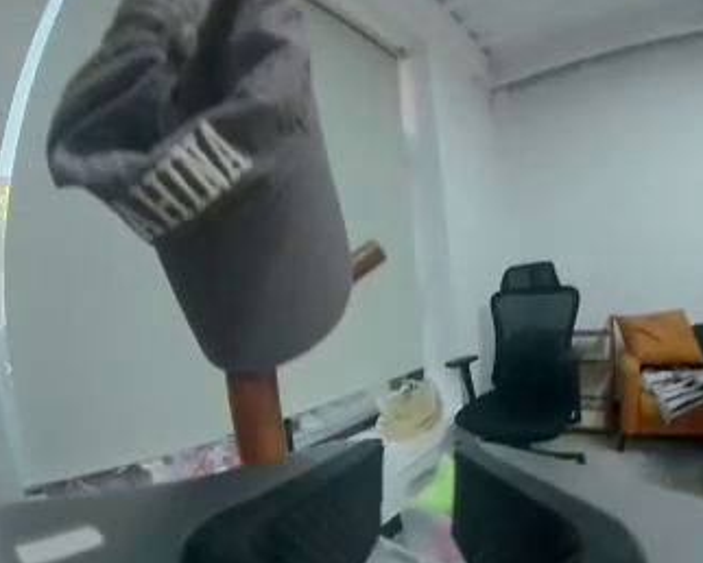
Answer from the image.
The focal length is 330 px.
How far away from the viewer does point (234,365) sit (centimetres)? Just the number. 18.7
Report the depth value at point (186,73). [centimetres] Just the number. 13.1
What's the distance from my viewpoint to point (701,420) (centimetres)? Just the number. 100.0
Kindly provide the distance between point (514,350) and point (234,365). [centimetres] Just the number. 182.1
Find the distance between point (701,420) and point (535,25). [centimetres] Just the number. 277.9
What's the camera depth reading for point (514,350) (centimetres)? Just the number. 168.3
